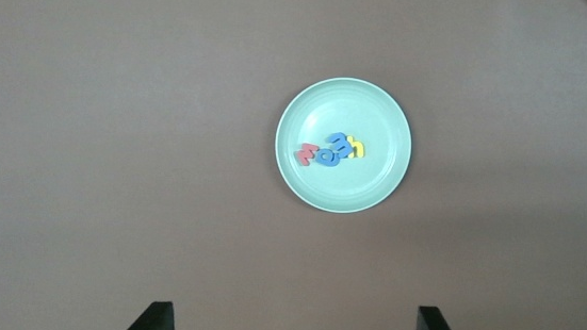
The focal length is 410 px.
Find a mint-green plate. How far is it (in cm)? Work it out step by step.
Pixel: (351, 106)
Edges: (275, 145), (410, 145)
Span in pixels = 410 - 275 = 135 px
Physical span ≈ 20.0 cm
Distance = focal length * physical span / span in pixels = 410 * 20.0 / 135 = 60.7 cm
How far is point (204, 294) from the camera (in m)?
0.666
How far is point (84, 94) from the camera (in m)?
0.627
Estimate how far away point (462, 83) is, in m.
0.623
